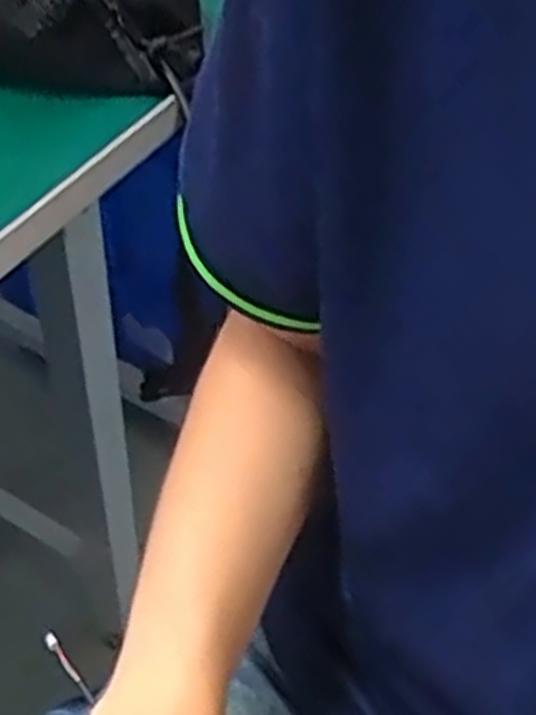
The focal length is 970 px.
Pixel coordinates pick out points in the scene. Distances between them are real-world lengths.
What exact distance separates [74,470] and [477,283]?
0.862 meters

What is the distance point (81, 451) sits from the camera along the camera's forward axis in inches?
43.15

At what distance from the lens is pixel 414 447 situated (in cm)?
32.5

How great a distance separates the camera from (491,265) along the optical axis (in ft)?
0.948

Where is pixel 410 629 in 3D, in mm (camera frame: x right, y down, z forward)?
(54, 102, 364)

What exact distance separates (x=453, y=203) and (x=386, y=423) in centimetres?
7.8

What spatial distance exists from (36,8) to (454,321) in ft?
0.899

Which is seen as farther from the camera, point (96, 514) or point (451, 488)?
point (96, 514)

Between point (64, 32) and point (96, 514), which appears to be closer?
point (64, 32)

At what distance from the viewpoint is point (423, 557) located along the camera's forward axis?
341 millimetres

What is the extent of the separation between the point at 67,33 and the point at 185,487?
0.747 ft

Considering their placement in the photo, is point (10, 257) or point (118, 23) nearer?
point (10, 257)

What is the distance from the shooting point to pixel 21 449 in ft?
3.449

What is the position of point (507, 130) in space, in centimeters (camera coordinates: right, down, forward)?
(6.2, -5.8, 27.3)

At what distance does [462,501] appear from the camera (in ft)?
1.059

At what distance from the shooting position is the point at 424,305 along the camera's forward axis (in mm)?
307

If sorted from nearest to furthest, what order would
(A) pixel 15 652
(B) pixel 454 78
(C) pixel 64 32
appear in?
(B) pixel 454 78, (C) pixel 64 32, (A) pixel 15 652

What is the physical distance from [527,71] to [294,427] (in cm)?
16.9

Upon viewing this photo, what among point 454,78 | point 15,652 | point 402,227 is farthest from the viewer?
point 15,652

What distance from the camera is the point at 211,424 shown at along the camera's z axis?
0.399m

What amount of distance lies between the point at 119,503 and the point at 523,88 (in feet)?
2.084

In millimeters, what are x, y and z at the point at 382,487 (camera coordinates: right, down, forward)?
(40, 46, 343)

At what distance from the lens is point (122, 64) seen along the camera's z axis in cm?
48.1
